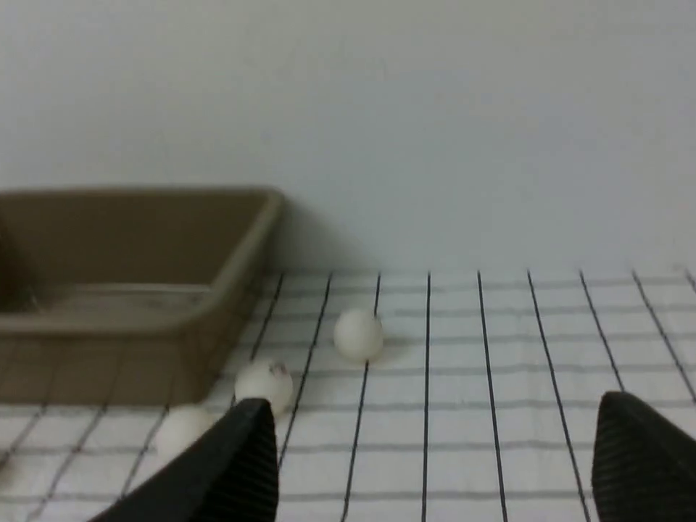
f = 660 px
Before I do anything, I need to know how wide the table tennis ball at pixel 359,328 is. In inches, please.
1.5 inches
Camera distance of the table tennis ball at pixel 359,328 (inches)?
20.1 inches
